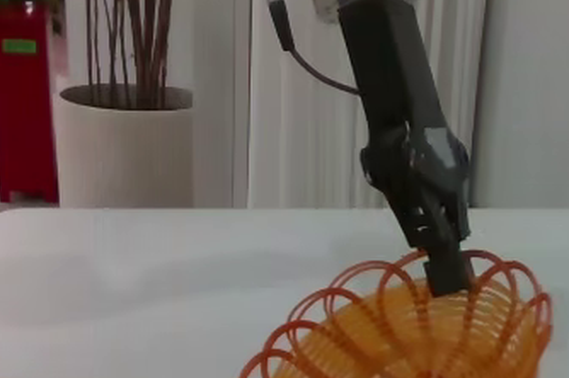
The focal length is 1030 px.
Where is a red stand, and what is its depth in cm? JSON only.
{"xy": [16, 31], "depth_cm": 288.4}
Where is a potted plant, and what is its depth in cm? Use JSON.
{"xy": [121, 123], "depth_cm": 220.3}
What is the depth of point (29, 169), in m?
3.038
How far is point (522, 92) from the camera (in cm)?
139.7
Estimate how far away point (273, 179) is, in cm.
165.2
